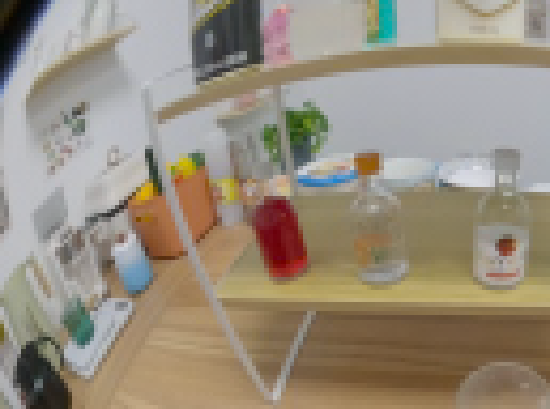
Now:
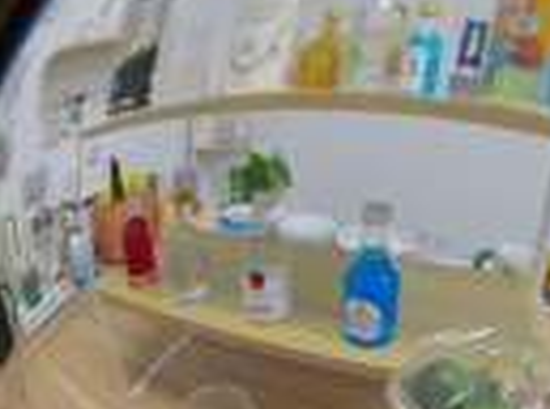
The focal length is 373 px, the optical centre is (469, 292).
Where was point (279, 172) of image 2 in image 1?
[315, 121]
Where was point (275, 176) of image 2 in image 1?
[312, 126]
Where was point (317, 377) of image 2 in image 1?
[480, 322]
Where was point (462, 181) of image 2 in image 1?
[498, 98]
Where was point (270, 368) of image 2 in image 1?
[427, 324]
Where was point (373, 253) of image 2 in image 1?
out of view
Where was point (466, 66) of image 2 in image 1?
out of view
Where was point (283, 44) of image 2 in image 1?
out of view
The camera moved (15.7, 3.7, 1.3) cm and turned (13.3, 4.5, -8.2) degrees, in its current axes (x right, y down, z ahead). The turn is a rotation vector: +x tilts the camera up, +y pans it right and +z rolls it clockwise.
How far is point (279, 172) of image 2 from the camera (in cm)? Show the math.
Same point in image 1: (315, 121)
Lens distortion: too large to triangulate
Estimated depth ≈ 131.1 cm
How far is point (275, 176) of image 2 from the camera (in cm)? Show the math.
Same point in image 1: (312, 126)
Lens distortion: too large to triangulate
Estimated depth ≈ 129.2 cm
